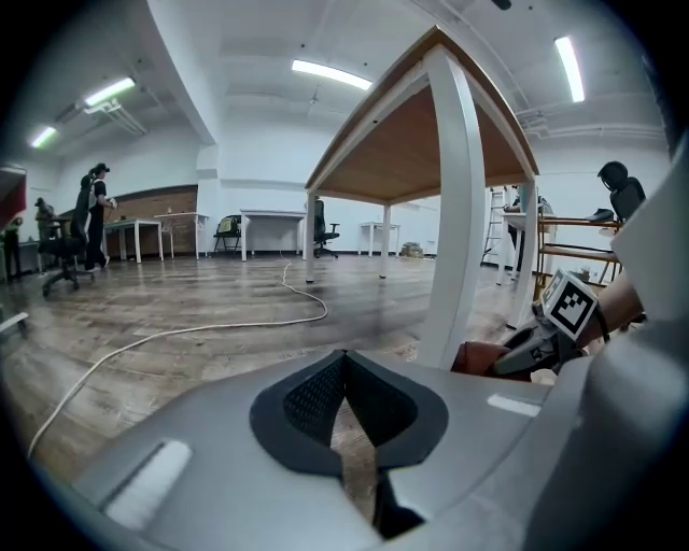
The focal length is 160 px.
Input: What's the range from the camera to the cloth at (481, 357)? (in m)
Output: 0.204 metres
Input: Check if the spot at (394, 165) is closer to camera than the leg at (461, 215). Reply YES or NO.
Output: NO
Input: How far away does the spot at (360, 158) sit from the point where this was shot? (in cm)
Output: 64.7 centimetres
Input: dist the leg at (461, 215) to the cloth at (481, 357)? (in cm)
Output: 23.4 centimetres
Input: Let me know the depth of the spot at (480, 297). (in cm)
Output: 96.4 centimetres
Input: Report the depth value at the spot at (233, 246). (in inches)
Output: 108.7 inches
